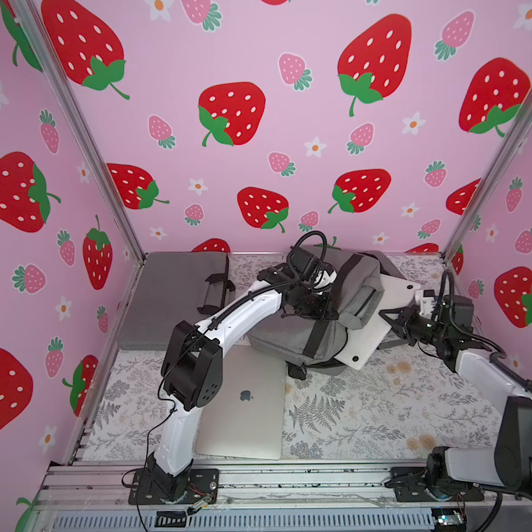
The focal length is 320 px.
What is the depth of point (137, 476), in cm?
76.8
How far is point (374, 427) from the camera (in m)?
0.845
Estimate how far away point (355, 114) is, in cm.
88.5
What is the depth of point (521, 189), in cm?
90.8
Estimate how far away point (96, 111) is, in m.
0.859
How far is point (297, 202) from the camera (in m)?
1.108
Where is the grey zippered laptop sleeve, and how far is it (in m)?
(166, 286), 1.088 m
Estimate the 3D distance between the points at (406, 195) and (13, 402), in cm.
120.4
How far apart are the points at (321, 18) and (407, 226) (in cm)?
69.7
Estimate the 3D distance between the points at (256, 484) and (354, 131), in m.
0.964
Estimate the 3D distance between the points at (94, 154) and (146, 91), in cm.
24.3
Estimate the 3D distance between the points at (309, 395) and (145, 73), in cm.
94.3
